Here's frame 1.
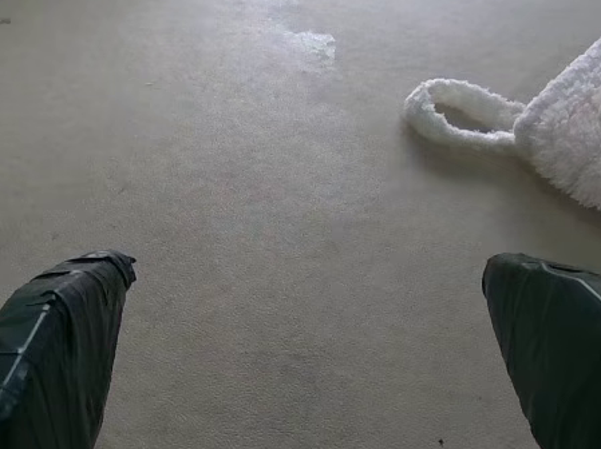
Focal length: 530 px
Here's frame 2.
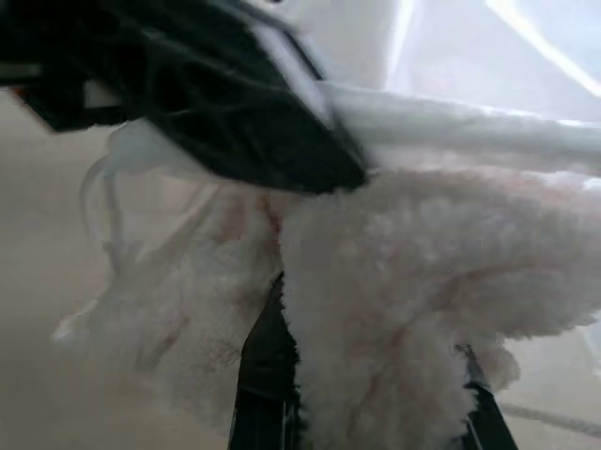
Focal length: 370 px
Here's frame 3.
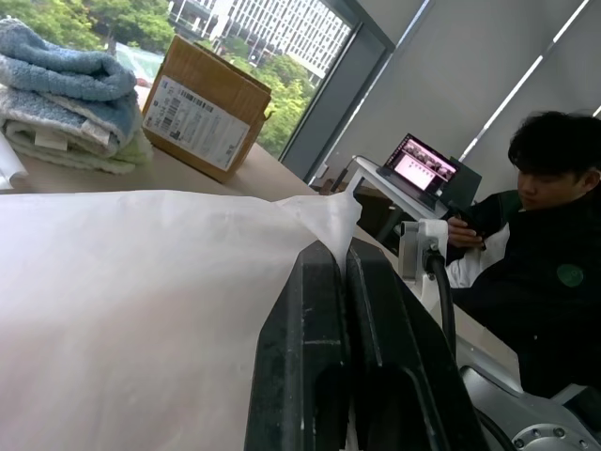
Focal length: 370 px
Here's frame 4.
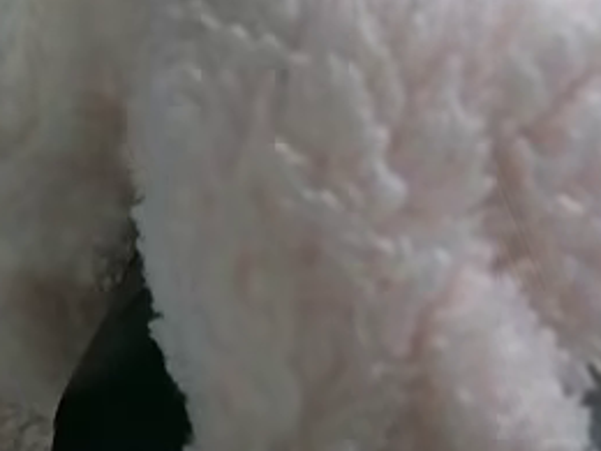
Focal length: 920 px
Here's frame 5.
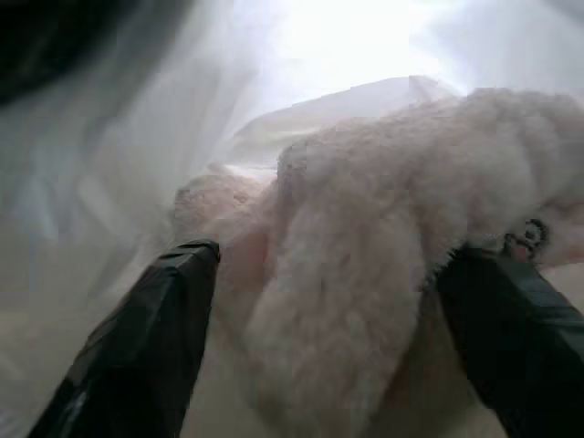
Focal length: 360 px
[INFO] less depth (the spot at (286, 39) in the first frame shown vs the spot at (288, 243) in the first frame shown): The spot at (288, 243) in the first frame shown.
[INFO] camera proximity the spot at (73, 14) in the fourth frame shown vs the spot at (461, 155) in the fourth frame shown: The spot at (461, 155) in the fourth frame shown.
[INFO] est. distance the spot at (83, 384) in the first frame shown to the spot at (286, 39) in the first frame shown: 174 mm.
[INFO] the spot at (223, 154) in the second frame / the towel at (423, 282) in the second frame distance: 42 mm.
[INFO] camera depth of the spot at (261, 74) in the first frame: 199 mm.
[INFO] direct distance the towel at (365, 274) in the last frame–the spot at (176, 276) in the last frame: 38 mm.
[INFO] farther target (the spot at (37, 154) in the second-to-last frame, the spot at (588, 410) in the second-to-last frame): The spot at (37, 154) in the second-to-last frame.
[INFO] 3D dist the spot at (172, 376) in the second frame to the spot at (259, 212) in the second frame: 48 mm.
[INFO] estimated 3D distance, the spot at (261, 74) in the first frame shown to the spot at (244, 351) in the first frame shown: 112 mm.
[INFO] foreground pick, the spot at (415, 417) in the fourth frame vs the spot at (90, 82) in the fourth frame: The spot at (415, 417) in the fourth frame.
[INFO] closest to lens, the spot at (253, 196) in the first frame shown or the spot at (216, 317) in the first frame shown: The spot at (216, 317) in the first frame shown.
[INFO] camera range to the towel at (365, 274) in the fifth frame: 74 mm.
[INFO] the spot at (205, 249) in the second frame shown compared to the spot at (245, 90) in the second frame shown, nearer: The spot at (245, 90) in the second frame shown.
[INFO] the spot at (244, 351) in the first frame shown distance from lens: 129 mm.
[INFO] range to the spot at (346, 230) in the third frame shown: 90 mm.
